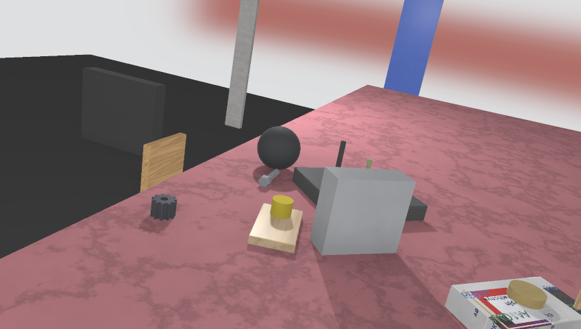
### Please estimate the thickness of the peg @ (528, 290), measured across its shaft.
1 inch.

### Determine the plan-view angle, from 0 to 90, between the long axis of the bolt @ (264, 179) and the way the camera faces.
16°.

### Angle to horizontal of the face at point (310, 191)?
90°.

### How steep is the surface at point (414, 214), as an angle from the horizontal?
90°.

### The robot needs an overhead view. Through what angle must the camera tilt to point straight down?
71°.

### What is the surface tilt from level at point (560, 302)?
0°.

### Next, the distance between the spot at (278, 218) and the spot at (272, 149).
6 inches.

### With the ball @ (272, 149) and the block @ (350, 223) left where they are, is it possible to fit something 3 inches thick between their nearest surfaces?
Yes.

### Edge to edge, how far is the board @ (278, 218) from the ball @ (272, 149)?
4 inches.

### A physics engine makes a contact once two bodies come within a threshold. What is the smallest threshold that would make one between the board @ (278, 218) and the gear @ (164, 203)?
3 inches.

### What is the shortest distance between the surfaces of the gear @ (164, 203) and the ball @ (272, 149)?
7 inches.

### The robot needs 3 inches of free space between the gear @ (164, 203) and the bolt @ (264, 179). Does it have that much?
Yes.

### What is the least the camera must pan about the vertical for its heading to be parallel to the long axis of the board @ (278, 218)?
3°.

